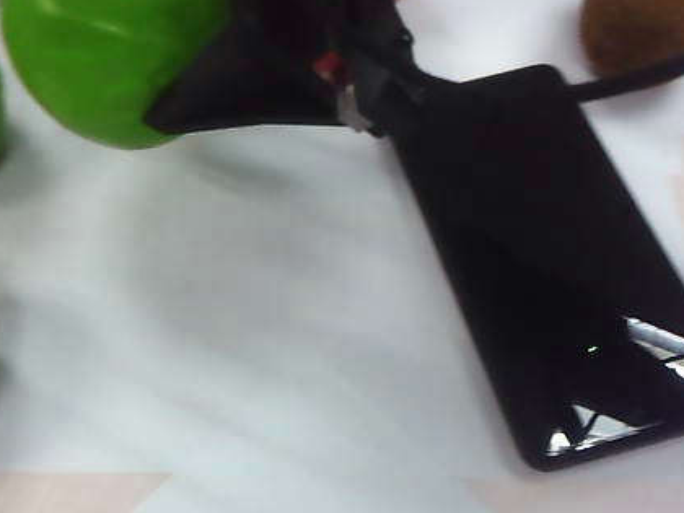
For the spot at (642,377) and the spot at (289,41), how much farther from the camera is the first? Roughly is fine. 7 cm.
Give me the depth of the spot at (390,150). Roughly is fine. 32 cm.
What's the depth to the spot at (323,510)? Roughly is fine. 25 cm.
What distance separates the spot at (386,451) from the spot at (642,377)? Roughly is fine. 9 cm.
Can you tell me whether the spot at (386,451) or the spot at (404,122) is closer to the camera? The spot at (404,122).
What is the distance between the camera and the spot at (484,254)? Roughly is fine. 28 cm.
